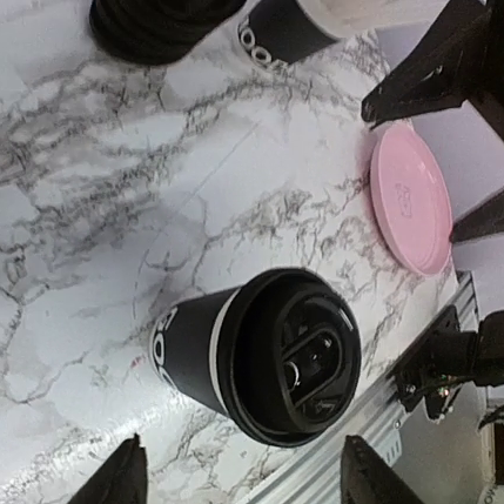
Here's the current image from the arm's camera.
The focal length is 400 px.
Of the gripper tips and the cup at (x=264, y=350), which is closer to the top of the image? the cup at (x=264, y=350)
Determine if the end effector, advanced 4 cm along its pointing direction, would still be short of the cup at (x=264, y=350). yes
